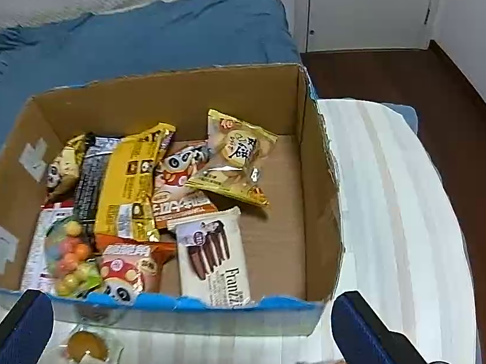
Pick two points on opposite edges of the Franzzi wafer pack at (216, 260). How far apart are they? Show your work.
Real span ≈ 6.3 cm
Edges: (179, 266), (245, 257)
Span in the image = √((245 - 179)² + (266 - 257)²) = 67 px
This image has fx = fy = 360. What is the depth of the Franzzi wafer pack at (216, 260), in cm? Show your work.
Distance = focal length · real span / span in the image = 360 · 6.3 / 67 = 33.9 cm
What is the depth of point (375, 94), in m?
1.56
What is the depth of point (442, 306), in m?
0.29
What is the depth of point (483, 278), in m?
1.00
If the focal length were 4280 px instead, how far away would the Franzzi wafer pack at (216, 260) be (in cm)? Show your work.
Distance = focal length · real span / span in the image = 4280 · 6.3 / 67 = 402.4 cm
